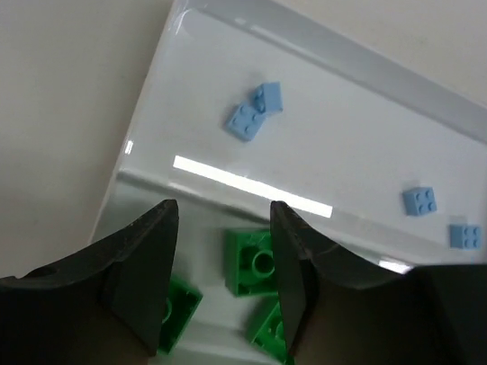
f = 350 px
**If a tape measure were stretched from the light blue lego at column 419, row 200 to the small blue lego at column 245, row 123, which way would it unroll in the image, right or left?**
Left.

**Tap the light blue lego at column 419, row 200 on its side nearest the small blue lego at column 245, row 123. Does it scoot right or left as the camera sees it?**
Right.

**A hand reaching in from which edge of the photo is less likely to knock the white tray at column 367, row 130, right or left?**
Left.

